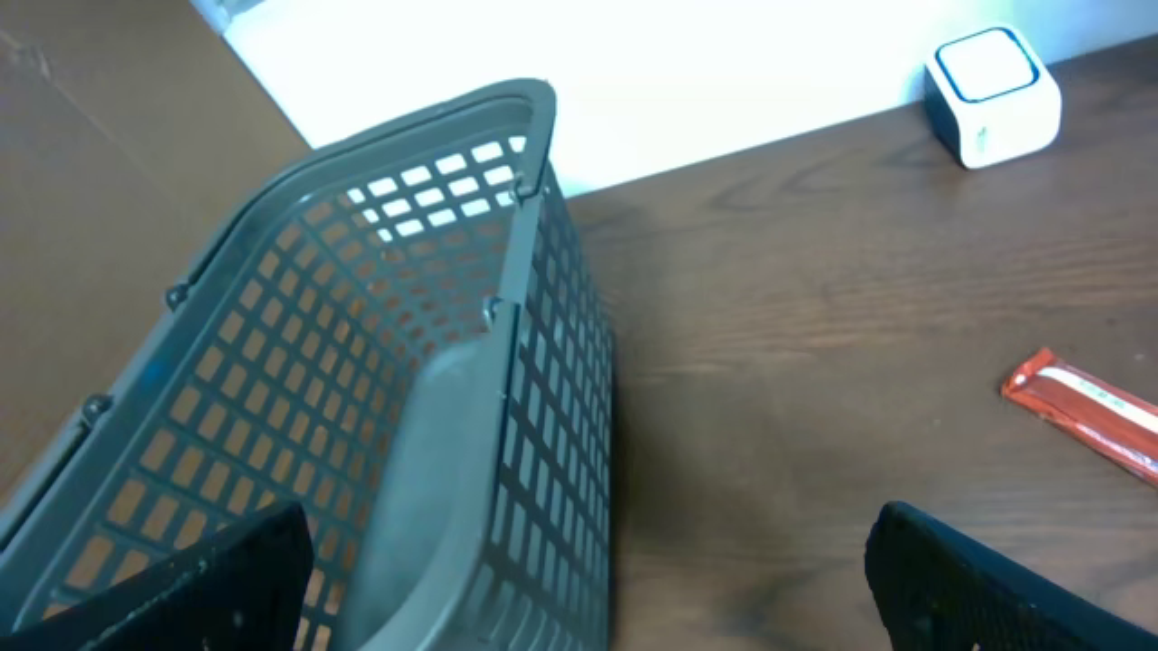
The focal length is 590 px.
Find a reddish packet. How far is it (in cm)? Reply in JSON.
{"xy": [1108, 416], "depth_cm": 38.1}
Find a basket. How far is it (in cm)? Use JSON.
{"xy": [371, 360], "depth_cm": 61.7}
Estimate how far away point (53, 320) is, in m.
0.467
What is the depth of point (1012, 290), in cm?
48.9
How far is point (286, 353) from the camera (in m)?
0.505
